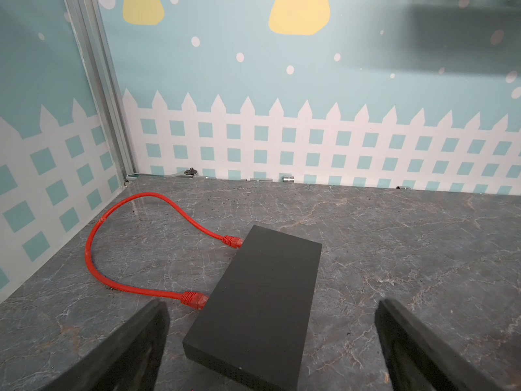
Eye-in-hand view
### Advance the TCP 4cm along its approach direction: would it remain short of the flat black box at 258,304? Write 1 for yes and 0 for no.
1

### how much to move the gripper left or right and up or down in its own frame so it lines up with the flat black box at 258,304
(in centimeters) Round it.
Left 1cm, then down 10cm

